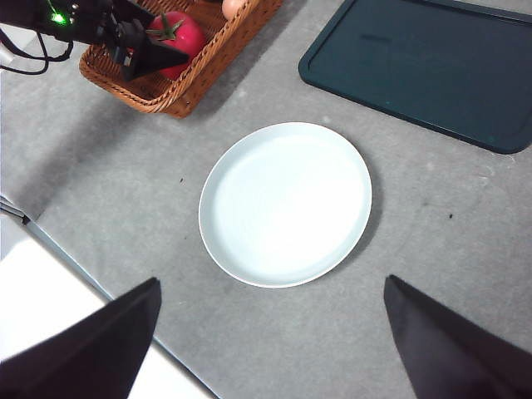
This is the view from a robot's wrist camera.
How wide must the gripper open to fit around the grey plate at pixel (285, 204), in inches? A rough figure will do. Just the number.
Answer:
7
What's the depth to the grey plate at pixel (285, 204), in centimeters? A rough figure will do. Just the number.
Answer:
40
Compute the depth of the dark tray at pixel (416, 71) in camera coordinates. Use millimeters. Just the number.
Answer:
417
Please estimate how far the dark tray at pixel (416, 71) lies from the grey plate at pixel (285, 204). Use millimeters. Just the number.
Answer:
207
